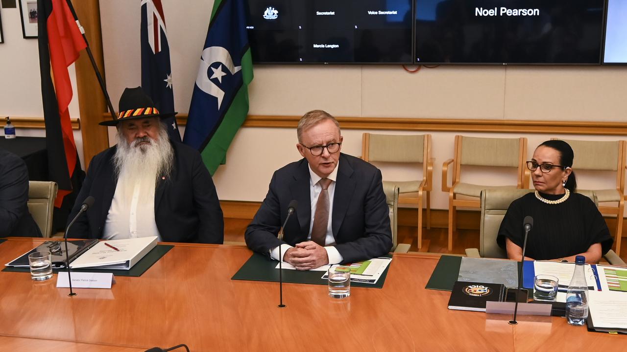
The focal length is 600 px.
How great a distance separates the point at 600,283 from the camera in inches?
92.6

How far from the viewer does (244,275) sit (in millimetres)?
2551

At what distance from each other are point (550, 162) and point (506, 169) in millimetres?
2445

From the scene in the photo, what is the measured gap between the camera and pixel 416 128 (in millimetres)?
5457

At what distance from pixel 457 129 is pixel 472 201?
76cm

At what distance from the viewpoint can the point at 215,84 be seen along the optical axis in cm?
548

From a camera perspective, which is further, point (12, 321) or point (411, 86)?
point (411, 86)

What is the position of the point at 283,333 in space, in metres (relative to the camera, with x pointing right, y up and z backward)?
(-0.10, -0.54, -2.05)

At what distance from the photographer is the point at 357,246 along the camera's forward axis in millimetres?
2689

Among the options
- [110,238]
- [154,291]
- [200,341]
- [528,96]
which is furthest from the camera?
[528,96]

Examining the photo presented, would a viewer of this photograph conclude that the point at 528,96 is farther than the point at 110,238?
Yes

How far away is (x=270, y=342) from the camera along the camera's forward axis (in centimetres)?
200

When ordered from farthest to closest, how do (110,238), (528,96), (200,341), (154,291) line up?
1. (528,96)
2. (110,238)
3. (154,291)
4. (200,341)

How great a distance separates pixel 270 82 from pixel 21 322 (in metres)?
3.81

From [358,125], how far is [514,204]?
2.64 m

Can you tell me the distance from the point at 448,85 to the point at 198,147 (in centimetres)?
235

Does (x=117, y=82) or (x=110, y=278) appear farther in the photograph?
(x=117, y=82)

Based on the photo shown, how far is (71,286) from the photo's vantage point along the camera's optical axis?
2477mm

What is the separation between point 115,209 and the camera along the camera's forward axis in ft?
11.0

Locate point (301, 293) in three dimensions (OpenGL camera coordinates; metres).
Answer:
(-0.05, -0.46, -2.36)

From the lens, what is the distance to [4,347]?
2.03 metres

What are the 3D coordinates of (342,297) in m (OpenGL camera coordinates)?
(0.11, -0.47, -2.29)

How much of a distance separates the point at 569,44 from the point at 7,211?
172 inches
